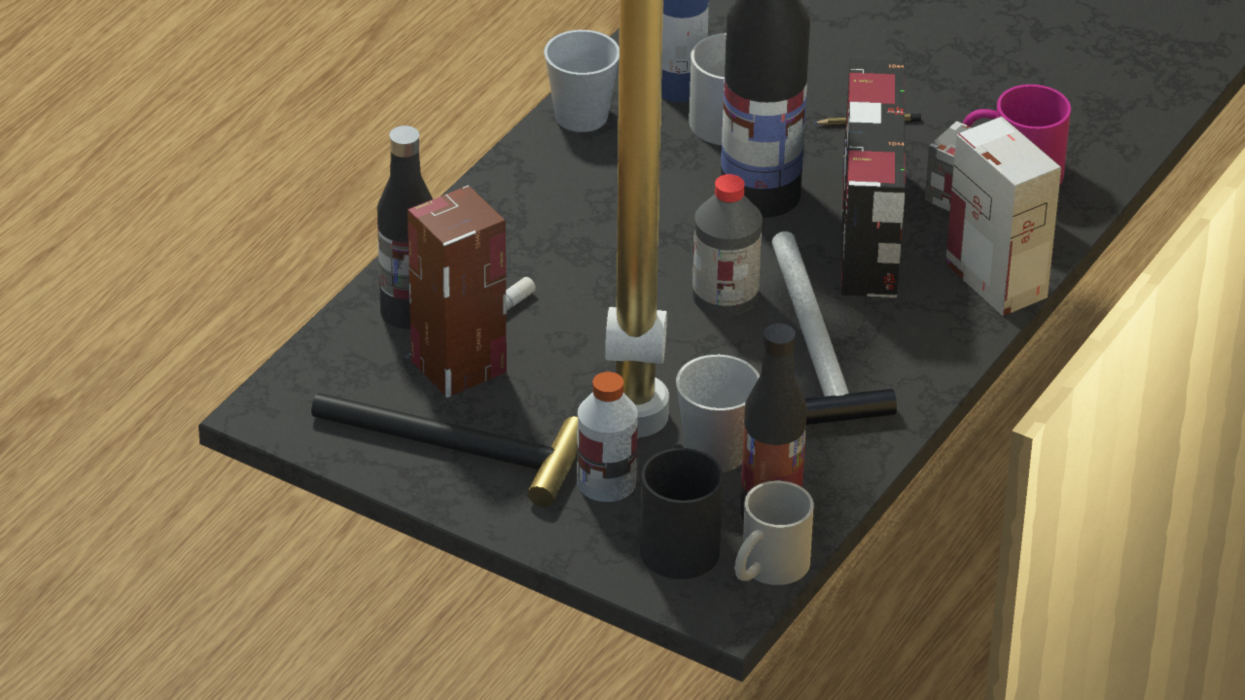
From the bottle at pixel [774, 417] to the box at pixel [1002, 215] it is 43 cm.
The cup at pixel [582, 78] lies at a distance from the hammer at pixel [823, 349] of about 46 cm.
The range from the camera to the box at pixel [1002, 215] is 419 cm.
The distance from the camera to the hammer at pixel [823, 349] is 418 cm.
